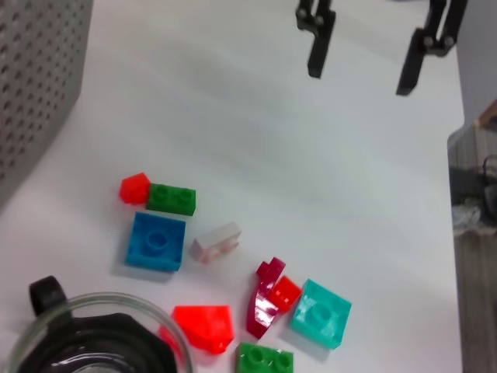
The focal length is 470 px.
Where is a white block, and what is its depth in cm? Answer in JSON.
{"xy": [214, 244], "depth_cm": 29.3}
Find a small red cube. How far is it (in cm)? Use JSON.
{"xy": [135, 186], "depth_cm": 30.3}
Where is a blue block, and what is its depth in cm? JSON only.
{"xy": [158, 236], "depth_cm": 28.9}
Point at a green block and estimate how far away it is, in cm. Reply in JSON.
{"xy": [173, 200], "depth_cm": 31.1}
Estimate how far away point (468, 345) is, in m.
1.288
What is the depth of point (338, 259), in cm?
33.6
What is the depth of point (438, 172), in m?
0.443
